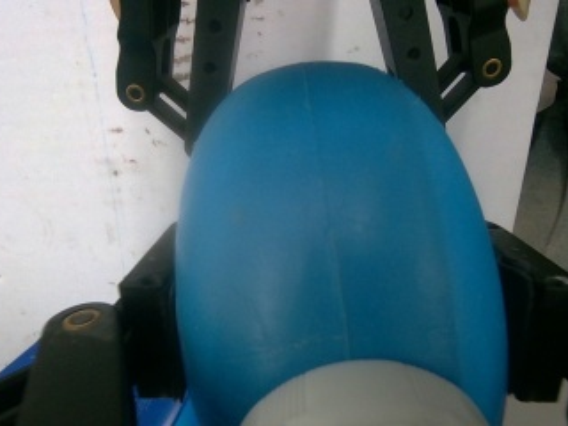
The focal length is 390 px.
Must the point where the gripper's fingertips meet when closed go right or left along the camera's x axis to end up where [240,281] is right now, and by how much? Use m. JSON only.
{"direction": "left", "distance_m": 0.019}

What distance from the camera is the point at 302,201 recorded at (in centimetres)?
6.2

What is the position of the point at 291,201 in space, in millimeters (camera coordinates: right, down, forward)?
(1, -2, 63)

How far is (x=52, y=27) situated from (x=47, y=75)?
3.2 centimetres

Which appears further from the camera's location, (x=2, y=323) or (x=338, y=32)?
(x=2, y=323)

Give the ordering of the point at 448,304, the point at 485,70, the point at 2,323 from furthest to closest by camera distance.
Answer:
the point at 2,323, the point at 485,70, the point at 448,304

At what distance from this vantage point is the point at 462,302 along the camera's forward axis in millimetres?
60

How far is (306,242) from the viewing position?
61 millimetres

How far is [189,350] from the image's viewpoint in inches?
2.58

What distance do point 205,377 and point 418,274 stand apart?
3.8cm

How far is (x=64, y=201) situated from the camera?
300 millimetres

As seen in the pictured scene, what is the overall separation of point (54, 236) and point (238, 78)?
19.5 centimetres

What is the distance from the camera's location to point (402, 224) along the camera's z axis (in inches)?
2.43

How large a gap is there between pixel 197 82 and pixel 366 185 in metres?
0.061

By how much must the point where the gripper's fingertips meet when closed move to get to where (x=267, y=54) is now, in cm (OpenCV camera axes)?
(-2.3, -11.2, 14.0)

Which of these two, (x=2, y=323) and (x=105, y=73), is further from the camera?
(x=2, y=323)

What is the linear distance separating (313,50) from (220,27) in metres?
0.170

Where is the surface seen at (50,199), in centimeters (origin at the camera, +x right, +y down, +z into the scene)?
(-18.0, -1.0, 30.1)

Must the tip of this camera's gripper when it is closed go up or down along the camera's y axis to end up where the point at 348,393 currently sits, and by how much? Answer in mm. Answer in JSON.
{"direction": "down", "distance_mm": 16}

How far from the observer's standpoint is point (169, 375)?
0.077 metres

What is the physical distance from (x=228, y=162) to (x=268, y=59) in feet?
0.681

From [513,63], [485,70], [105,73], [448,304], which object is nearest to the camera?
[448,304]

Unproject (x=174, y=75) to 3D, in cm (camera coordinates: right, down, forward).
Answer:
(-7.4, -9.3, 26.2)

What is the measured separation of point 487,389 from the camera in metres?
0.060

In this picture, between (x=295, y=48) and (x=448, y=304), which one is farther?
(x=295, y=48)

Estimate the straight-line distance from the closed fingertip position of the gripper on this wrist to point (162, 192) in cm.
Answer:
20.6

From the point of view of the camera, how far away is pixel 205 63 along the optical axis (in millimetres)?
99
